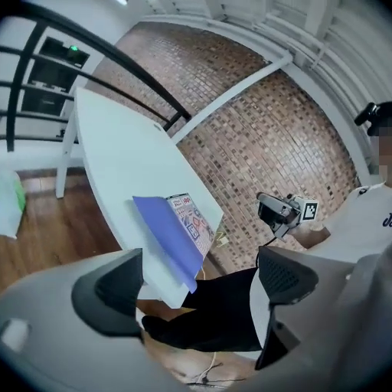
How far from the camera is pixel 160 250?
23.2 cm

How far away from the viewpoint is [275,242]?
48.08 inches

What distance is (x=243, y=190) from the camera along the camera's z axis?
127.4 centimetres

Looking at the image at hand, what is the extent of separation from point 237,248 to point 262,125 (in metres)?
1.568

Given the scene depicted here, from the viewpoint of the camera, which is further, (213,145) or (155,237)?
(213,145)

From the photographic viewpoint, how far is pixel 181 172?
21.94 inches

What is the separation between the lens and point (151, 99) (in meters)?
1.490

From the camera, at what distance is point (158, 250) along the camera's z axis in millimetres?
228

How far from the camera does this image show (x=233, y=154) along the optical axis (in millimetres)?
1247

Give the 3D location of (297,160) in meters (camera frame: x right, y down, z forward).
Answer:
(1.127, -0.390, 0.999)

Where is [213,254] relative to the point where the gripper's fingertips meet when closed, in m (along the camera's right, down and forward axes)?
(0.234, 0.784, 1.426)

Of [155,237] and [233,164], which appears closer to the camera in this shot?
[155,237]

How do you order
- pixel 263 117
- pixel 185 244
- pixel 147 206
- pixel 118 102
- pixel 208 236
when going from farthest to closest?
pixel 118 102 → pixel 263 117 → pixel 208 236 → pixel 185 244 → pixel 147 206

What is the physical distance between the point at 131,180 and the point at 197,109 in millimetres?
1490

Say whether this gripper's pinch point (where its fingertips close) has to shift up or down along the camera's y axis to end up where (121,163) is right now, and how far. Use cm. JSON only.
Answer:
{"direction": "up", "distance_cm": 13.8}

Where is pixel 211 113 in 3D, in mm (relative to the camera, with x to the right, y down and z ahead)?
(183, -1031, 1243)

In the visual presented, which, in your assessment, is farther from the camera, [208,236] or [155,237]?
[208,236]

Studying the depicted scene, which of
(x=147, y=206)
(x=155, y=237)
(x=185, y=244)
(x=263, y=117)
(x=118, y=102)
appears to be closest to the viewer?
(x=155, y=237)

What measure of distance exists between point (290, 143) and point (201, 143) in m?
1.056

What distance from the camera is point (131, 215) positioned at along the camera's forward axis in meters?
0.224

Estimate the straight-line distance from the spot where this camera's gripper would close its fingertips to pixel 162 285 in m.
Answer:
0.161

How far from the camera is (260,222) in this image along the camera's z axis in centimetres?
125.6

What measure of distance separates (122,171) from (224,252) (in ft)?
5.179

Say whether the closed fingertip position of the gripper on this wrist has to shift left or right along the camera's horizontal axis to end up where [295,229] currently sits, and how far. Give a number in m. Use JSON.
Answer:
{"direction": "right", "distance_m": 0.278}

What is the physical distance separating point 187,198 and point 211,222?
0.151 metres

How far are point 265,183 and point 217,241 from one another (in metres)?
0.958

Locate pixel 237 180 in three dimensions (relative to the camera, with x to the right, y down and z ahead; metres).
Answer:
(0.480, -0.182, 1.278)
